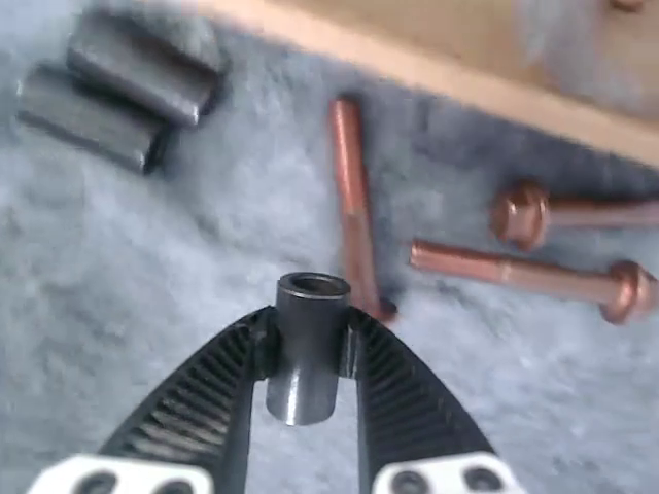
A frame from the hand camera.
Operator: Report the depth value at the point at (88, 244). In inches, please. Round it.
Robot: Roughly 6 inches
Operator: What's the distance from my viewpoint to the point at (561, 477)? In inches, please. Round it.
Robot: Roughly 7 inches
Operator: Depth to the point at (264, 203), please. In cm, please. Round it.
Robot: Roughly 15 centimeters
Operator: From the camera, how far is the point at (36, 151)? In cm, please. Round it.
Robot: Roughly 14 centimeters
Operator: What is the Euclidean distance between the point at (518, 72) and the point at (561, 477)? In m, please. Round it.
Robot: Roughly 0.16 meters
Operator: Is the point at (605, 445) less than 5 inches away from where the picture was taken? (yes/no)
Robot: No
